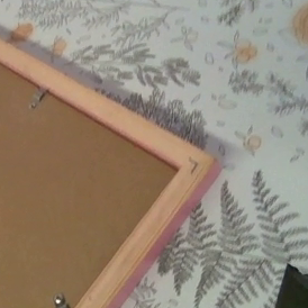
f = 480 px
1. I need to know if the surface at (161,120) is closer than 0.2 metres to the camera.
no
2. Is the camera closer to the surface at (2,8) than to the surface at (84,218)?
no
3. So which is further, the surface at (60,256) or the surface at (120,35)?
the surface at (120,35)
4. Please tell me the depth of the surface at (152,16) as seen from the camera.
approx. 0.379 metres
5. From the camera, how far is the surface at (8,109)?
approx. 0.368 metres
